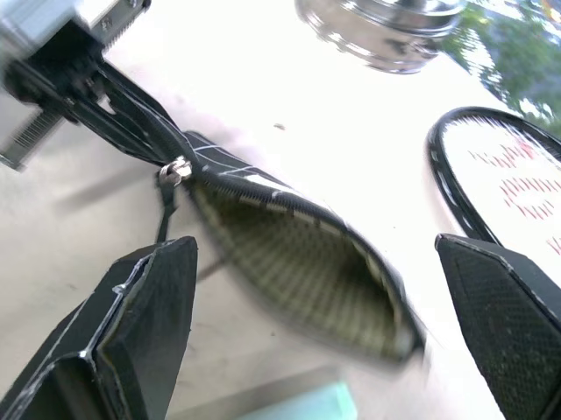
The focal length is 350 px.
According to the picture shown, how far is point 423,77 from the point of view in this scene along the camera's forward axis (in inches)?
16.58

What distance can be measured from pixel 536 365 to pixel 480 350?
2.0cm

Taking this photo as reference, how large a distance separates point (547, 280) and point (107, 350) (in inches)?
3.16

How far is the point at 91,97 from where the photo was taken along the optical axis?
166 millimetres

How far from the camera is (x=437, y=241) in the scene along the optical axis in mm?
100

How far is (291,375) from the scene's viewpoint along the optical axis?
7.07 inches

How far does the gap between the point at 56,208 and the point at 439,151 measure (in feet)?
1.017

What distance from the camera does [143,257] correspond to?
7.5 centimetres

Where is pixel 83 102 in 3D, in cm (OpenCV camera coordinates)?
(-9.1, -5.1, 16.3)

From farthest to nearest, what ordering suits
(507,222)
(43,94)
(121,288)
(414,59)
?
(414,59)
(507,222)
(43,94)
(121,288)

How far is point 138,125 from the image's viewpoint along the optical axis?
0.171 metres

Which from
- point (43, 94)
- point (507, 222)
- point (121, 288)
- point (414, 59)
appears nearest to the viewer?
point (121, 288)

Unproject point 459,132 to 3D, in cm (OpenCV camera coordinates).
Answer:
(19.0, -8.1, 35.6)

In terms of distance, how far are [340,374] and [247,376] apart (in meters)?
0.049

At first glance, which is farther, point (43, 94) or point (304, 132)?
point (304, 132)

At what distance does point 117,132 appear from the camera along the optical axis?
0.561 ft

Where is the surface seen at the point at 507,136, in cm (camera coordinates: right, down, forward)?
(25.4, -8.2, 37.8)

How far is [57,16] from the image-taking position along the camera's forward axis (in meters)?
0.130

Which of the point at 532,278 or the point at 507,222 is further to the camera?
the point at 507,222

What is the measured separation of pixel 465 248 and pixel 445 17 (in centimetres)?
42.0

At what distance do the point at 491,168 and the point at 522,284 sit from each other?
32.4cm

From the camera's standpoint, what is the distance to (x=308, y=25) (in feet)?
1.371

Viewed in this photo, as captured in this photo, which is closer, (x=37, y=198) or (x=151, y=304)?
(x=151, y=304)
